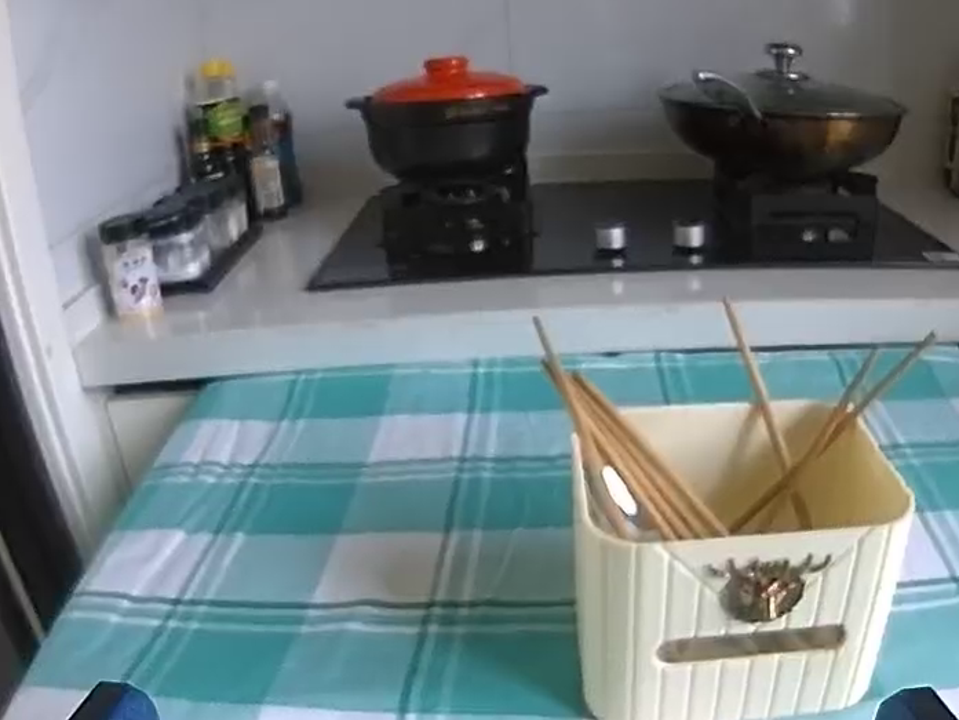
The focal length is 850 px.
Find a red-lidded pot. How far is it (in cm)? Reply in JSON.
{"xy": [452, 119], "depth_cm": 93.7}
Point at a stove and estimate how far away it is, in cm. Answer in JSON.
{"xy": [499, 224], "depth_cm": 100.4}
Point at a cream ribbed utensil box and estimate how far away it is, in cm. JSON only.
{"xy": [751, 622], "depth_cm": 38.8}
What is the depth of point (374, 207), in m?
1.193
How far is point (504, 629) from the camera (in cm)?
50.7
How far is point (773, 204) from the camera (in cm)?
97.6
